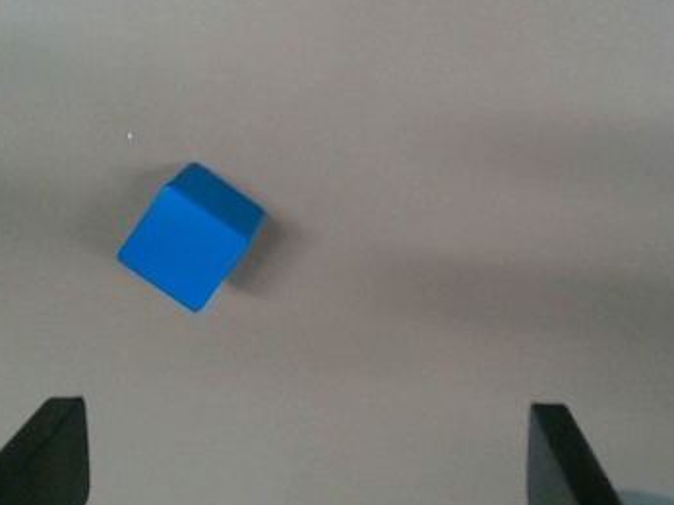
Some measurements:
- How wide is the blue block seen at [198, 223] from the gripper's point of view (centimetres)?
- approx. 4.9cm
